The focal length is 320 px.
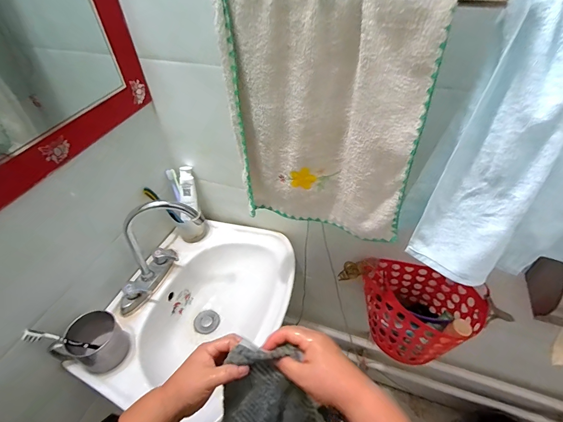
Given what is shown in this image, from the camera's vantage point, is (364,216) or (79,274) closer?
(364,216)

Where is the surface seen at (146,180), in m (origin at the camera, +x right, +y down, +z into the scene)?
(-0.312, -0.072, 0.735)

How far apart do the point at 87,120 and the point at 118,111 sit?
0.080 metres

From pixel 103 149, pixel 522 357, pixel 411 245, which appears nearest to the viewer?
pixel 411 245

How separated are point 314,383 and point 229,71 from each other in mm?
396

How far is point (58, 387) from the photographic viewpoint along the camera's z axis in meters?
0.628

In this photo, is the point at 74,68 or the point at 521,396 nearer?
the point at 74,68

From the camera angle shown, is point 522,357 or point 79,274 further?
point 522,357

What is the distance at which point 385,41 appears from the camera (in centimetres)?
34.2

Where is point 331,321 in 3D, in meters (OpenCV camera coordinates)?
(0.188, 0.415, 1.195)

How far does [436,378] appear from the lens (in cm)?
105.8

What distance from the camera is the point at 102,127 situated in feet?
1.962

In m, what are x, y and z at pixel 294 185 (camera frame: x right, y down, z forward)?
(0.022, -0.042, 0.528)

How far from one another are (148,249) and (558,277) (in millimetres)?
861

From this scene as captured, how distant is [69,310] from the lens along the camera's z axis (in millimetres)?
620

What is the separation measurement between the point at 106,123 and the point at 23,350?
0.429 m

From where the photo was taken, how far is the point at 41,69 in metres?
0.779

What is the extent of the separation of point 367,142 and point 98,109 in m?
0.502

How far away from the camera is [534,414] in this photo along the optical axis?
984mm

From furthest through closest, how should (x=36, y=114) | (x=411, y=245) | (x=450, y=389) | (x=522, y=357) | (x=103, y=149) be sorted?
(x=450, y=389) → (x=522, y=357) → (x=36, y=114) → (x=103, y=149) → (x=411, y=245)

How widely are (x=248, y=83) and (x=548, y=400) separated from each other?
1.237 metres

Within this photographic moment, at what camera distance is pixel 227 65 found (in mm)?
415

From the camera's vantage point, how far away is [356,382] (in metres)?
0.338
